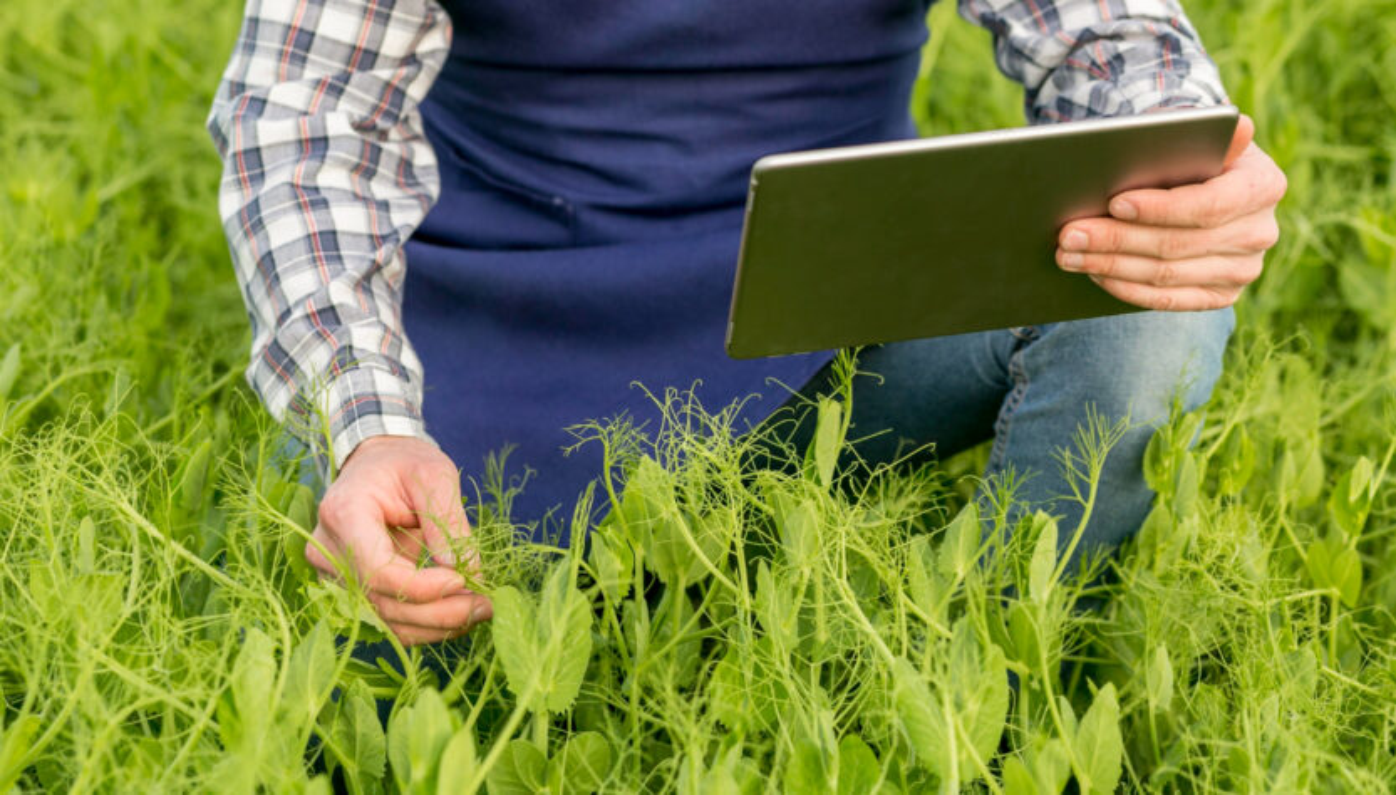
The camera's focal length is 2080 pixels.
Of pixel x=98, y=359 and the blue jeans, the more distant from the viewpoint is pixel x=98, y=359.
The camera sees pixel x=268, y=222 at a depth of 42.0 inches.
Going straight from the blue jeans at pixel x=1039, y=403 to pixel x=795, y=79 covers 9.0 inches.
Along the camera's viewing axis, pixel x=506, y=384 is 46.2 inches out.
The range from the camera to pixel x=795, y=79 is 46.0 inches.
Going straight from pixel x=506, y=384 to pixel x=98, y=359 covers 11.5 inches.
